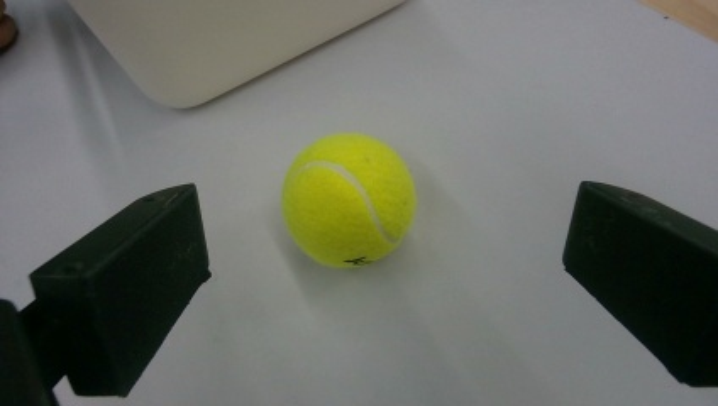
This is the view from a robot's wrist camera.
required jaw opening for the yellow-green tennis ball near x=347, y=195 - 61 millimeters
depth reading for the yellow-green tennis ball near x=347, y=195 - 156 millimeters
